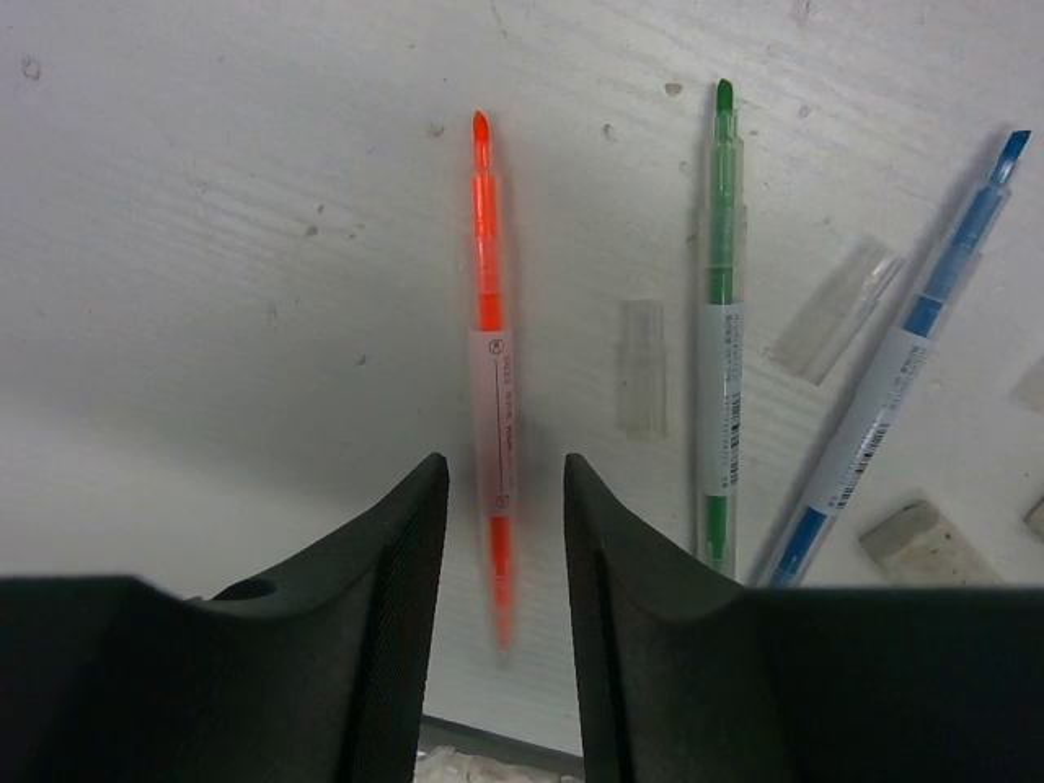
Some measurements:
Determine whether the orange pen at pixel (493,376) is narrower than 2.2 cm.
Yes.
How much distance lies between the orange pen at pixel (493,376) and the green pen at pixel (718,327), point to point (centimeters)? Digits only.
5.3
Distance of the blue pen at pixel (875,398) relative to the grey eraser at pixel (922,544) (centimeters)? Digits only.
4.1
